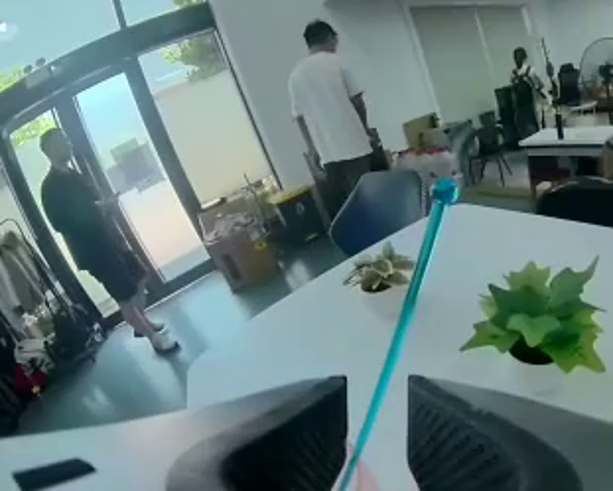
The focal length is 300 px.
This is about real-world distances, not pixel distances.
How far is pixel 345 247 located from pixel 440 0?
4282 mm

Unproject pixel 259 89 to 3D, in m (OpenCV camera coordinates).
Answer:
(-0.528, -1.562, 2.859)

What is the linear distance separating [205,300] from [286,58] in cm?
251.2

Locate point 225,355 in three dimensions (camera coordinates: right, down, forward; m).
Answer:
(-0.128, 0.169, 0.454)

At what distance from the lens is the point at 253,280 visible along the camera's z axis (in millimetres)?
2629

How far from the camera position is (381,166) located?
2.52 m

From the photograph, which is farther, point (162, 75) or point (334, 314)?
point (162, 75)

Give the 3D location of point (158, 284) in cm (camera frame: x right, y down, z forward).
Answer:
(-159.0, 41.9, 315.9)

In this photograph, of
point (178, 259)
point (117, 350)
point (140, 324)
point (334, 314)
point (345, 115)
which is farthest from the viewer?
point (178, 259)

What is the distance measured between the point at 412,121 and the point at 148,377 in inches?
145.59

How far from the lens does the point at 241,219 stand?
2.61 metres

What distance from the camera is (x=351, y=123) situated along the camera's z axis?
1664 mm

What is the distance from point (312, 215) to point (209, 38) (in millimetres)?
2182

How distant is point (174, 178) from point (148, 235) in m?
0.64

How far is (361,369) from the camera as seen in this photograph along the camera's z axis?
0.32m

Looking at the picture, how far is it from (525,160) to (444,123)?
46.84 inches

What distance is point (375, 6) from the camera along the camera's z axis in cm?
288.1

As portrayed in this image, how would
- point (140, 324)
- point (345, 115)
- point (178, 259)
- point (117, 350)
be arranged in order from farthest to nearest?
point (178, 259)
point (117, 350)
point (140, 324)
point (345, 115)

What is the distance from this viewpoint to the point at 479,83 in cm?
358.5

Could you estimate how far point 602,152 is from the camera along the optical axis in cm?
110.6

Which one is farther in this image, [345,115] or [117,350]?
[117,350]

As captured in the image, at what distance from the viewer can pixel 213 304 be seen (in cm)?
258.3
